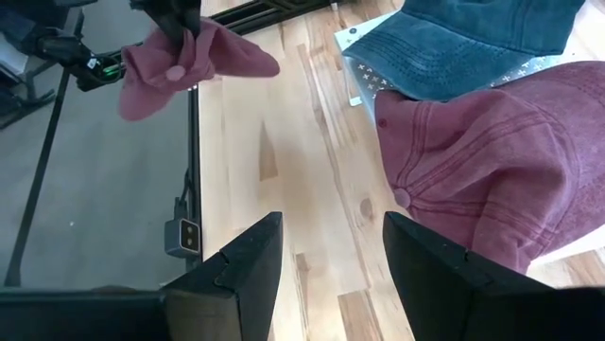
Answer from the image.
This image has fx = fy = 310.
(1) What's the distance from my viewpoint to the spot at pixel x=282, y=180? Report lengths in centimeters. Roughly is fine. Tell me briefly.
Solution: The spot at pixel x=282, y=180 appears at a camera distance of 47 cm.
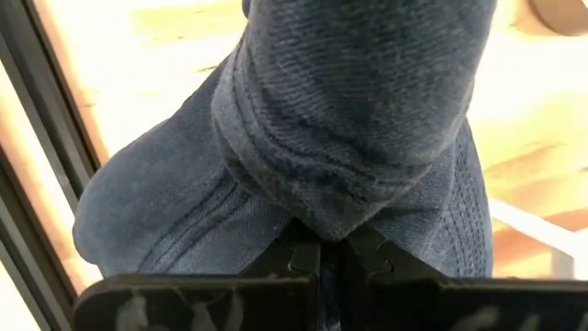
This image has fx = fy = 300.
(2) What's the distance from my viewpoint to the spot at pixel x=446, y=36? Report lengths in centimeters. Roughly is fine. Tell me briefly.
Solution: The spot at pixel x=446, y=36 appears at a camera distance of 6 cm.
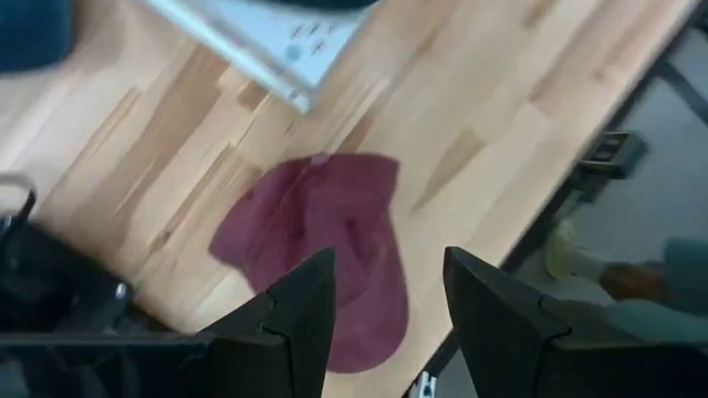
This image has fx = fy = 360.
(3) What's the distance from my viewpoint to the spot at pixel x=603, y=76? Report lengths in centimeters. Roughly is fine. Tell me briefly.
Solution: The spot at pixel x=603, y=76 appears at a camera distance of 42 cm.
